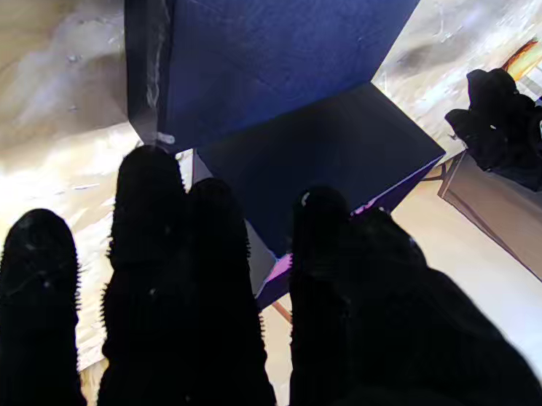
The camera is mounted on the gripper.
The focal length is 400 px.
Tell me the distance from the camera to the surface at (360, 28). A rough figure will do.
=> I'd estimate 172mm.
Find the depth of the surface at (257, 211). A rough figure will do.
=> Depth: 180mm.
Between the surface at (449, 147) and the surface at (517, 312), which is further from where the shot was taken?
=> The surface at (449, 147) lies farther out.
